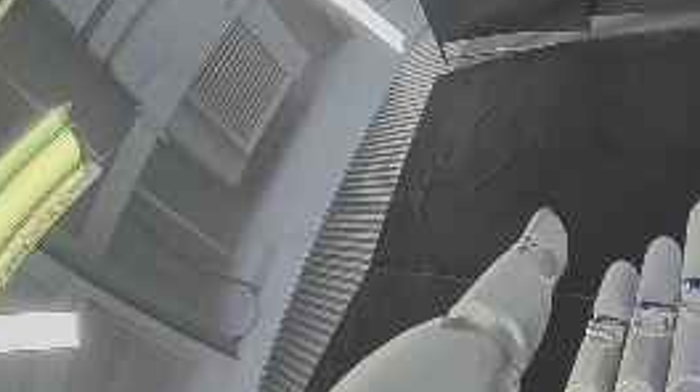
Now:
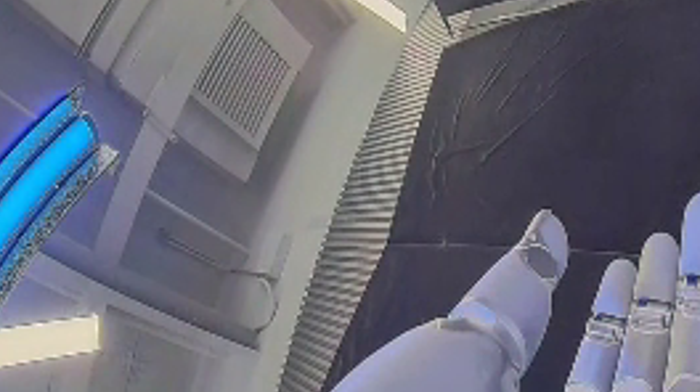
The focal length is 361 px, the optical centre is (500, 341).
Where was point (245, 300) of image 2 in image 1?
[227, 306]
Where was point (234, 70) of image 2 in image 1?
[230, 73]
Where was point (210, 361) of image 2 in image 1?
[188, 364]
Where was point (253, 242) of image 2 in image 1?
[238, 248]
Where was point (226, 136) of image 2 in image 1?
[218, 139]
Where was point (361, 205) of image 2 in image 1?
[348, 223]
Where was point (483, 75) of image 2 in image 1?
[474, 106]
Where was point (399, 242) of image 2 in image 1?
[382, 265]
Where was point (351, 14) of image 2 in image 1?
[349, 28]
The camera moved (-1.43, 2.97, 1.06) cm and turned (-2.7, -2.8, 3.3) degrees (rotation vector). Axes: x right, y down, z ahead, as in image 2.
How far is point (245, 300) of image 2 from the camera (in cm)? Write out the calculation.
Same point in image 1: (227, 306)
Lens distortion: too large to triangulate
Estimated depth: about 160.3 cm
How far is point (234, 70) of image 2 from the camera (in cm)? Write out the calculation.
Same point in image 1: (230, 73)
Lens distortion: too large to triangulate
Estimated depth: about 138.2 cm
